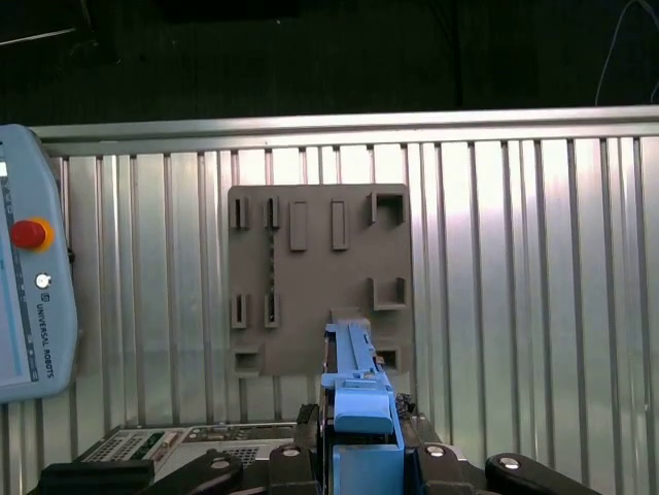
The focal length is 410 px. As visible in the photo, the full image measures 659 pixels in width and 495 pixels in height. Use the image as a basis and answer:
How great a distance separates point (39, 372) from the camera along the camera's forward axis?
42.9 cm

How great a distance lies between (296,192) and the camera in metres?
0.46

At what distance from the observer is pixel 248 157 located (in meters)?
0.47

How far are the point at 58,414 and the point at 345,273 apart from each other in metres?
0.37

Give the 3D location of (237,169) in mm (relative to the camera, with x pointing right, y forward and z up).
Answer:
(-107, 472, 95)

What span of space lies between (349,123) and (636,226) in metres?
0.36

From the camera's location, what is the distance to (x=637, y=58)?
4.305ft

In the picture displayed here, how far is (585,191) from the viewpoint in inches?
18.79

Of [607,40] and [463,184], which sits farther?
[607,40]

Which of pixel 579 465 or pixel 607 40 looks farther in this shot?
pixel 607 40

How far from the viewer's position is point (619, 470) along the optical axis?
47.3cm

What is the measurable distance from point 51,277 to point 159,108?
1.01m

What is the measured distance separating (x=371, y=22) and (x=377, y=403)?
55.43 inches

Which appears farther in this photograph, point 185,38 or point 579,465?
point 185,38

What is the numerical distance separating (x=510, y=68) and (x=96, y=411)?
4.655 feet

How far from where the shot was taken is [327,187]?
0.46 meters

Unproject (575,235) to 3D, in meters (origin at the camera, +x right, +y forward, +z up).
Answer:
(0.289, 0.476, 0.019)

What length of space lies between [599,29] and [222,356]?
1552 mm

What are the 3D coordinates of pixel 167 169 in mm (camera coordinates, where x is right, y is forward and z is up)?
(-189, 472, 96)

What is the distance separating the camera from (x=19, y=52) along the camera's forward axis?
1.27 metres

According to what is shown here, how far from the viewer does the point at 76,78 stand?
4.182ft
